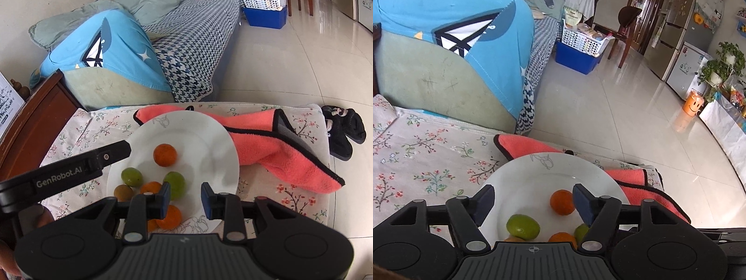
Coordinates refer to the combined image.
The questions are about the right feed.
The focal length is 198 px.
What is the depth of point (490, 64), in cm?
28.0
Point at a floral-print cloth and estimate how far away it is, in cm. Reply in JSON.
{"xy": [402, 159], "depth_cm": 25.1}
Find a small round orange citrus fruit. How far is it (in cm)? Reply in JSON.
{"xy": [562, 202], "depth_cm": 22.6}
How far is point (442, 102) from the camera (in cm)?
33.4
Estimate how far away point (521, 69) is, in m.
0.301
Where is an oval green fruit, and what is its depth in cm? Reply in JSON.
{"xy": [523, 227], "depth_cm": 19.1}
